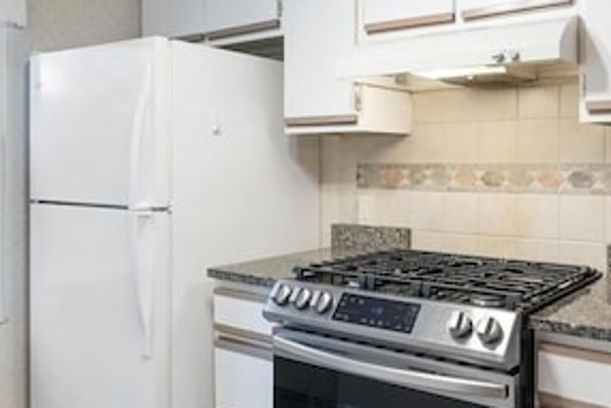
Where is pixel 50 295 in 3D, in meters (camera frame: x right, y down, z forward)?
(-0.93, 0.34, 2.70)

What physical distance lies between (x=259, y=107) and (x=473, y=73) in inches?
35.8

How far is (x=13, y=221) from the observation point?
9.40 feet

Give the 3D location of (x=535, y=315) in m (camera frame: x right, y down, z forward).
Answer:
(0.57, 0.28, 1.51)

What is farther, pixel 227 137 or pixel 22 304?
pixel 22 304

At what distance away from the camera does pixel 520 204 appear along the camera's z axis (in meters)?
2.19

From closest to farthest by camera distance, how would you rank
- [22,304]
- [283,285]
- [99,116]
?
[283,285], [99,116], [22,304]

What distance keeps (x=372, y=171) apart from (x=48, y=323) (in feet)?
4.48

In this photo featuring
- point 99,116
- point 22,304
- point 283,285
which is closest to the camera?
point 283,285

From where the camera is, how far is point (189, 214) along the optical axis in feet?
7.57

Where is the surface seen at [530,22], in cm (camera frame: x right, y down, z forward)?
(67, -54, 176)

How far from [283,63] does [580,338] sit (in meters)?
1.64

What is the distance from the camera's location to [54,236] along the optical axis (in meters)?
2.65

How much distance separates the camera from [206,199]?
2.36 meters

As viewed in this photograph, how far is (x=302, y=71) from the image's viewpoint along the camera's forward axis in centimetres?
241

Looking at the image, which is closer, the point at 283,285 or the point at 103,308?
the point at 283,285

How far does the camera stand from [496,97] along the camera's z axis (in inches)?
87.8

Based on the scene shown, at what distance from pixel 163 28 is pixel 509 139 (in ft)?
5.56

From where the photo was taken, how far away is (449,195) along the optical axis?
94.5 inches

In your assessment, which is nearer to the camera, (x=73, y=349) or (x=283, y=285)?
(x=283, y=285)

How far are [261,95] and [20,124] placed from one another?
104cm

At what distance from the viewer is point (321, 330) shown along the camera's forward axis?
73.5 inches

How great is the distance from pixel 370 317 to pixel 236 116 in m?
1.04
